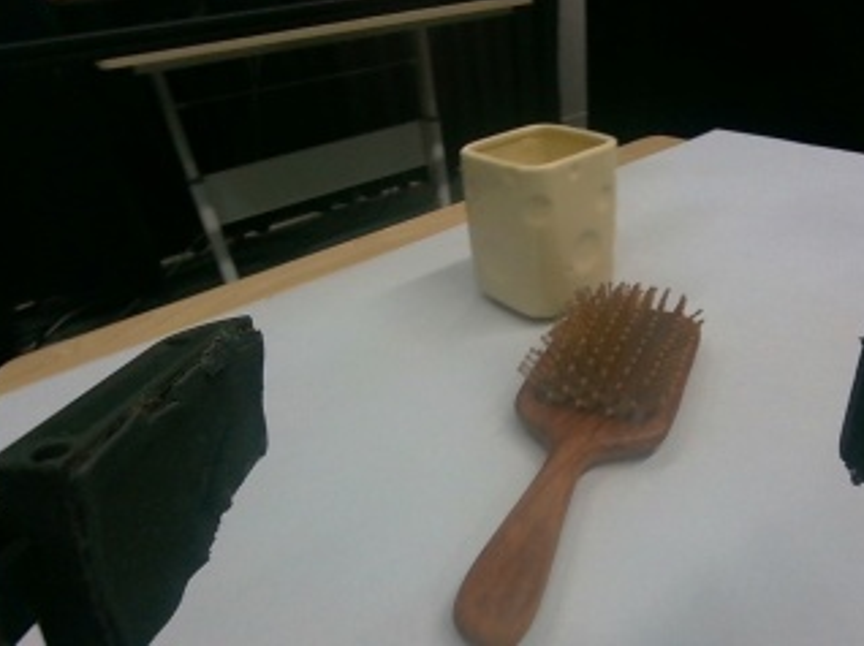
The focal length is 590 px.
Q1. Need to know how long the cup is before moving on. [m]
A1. approx. 0.141 m

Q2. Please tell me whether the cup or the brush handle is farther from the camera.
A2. the cup

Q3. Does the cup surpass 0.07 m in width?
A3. yep

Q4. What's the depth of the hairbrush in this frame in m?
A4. approx. 0.309 m

